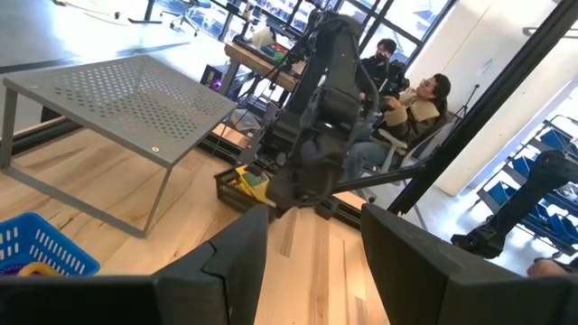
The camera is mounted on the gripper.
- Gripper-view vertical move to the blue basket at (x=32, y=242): down
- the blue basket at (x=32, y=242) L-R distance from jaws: 0.321 m left
